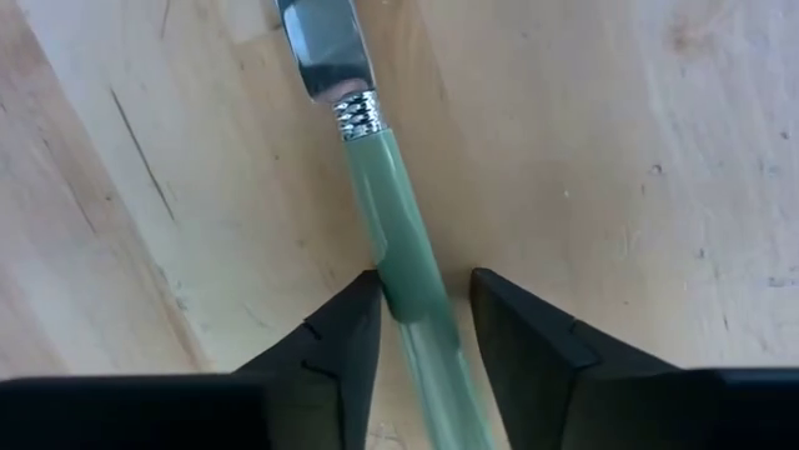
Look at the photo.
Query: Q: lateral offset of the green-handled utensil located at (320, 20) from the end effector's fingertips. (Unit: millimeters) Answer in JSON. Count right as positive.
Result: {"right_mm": -27}
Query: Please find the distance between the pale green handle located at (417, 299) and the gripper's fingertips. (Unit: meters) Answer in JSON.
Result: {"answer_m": 0.016}
